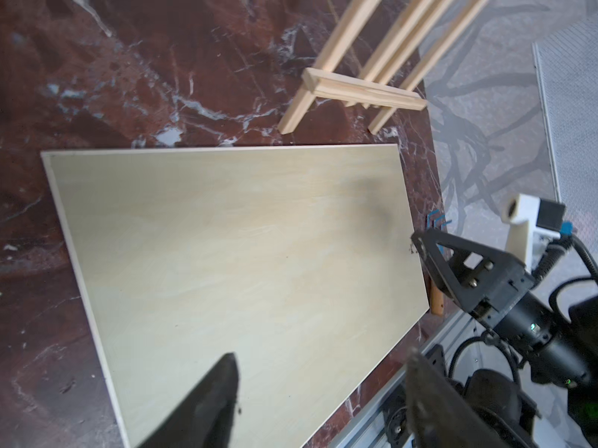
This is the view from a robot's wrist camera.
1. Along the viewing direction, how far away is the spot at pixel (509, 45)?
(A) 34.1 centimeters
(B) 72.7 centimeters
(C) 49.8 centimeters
C
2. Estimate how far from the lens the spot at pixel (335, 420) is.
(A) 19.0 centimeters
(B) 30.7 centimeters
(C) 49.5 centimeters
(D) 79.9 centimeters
B
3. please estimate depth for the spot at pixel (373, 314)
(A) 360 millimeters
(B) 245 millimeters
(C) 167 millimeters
A
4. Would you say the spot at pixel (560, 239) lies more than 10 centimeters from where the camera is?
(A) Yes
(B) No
A
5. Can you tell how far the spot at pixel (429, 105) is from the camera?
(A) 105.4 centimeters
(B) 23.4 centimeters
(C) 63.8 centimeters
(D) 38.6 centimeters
C
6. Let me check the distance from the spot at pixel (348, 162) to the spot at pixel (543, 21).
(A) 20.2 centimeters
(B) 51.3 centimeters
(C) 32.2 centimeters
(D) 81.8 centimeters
B
